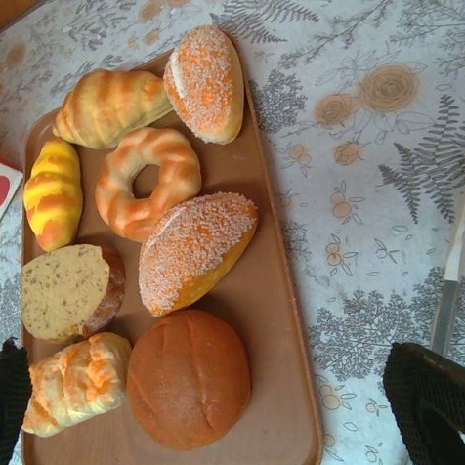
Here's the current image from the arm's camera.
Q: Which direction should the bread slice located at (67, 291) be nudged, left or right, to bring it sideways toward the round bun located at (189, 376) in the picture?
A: Right.
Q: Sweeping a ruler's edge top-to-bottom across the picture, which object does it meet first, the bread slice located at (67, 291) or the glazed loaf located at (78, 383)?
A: The bread slice.
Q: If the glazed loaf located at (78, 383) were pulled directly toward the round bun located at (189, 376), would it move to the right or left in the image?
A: Right.
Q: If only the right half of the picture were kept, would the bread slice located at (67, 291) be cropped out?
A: Yes.
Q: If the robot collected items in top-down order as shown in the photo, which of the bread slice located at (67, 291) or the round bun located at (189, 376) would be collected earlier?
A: The bread slice.
